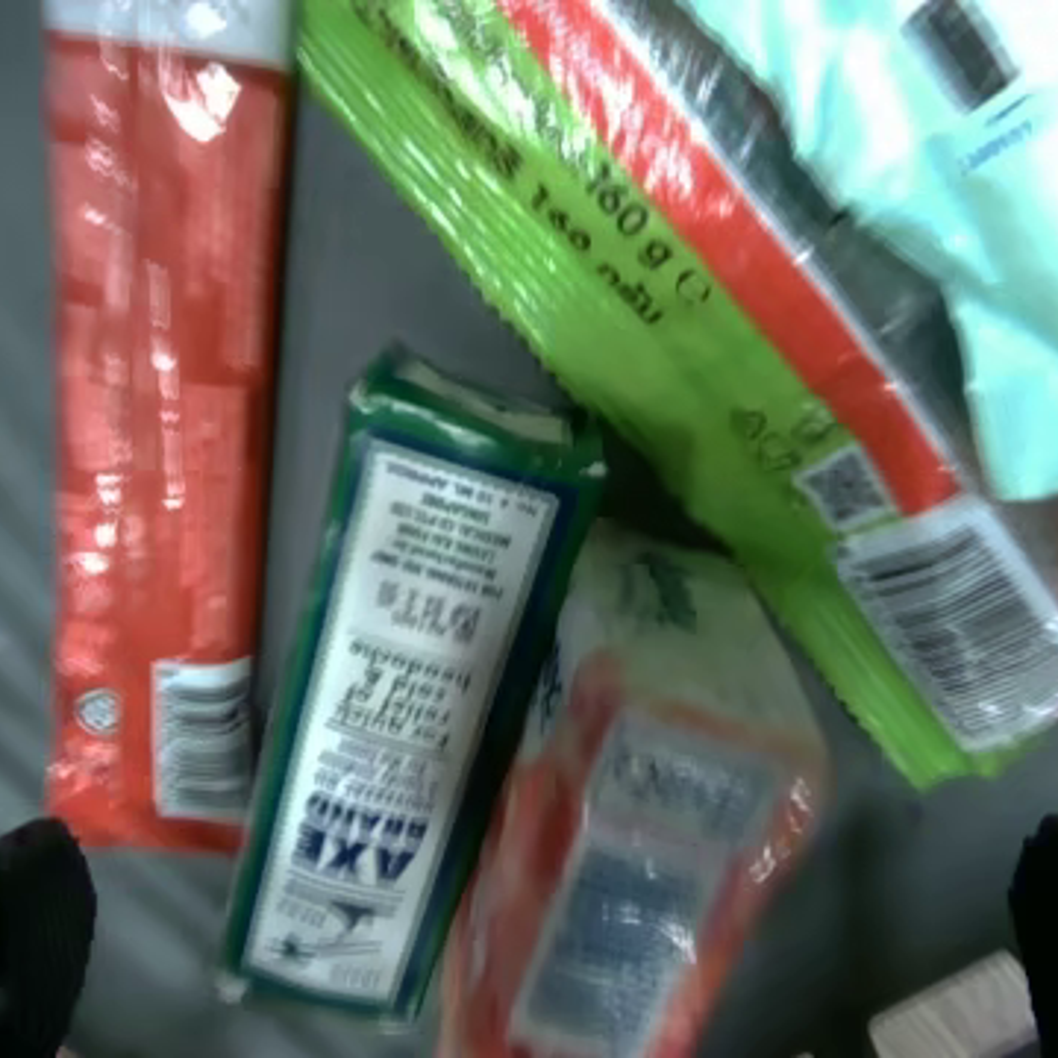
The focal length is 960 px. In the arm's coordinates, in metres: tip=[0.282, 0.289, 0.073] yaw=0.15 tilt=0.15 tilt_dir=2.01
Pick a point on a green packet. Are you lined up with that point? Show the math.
Green packet: at (468, 480)
Spot straight below the gripper: (550, 848)
Offset right in the image ≈ -0.010 m
Offset up in the image ≈ 0.033 m
Image right, in the arm's axes = (cos(yaw), sin(yaw)) = (cos(0.15), sin(0.15)) = (0.989, 0.149)
Image up, in the arm's axes = (-sin(yaw), cos(yaw)) = (-0.149, 0.989)
Move = offset right * image right + offset up * image up = -0.010 * (0.989, 0.149) + 0.033 * (-0.149, 0.989) = (-0.015, 0.031) m
New position = tip + move = (0.282, 0.289) + (-0.015, 0.031) = (0.267, 0.320) m
Length of the move = sqrt((-0.015)^2 + 0.031^2) = 0.034 m
Lined up (within 0.02 m)? 0.034 >= 0.02, so no
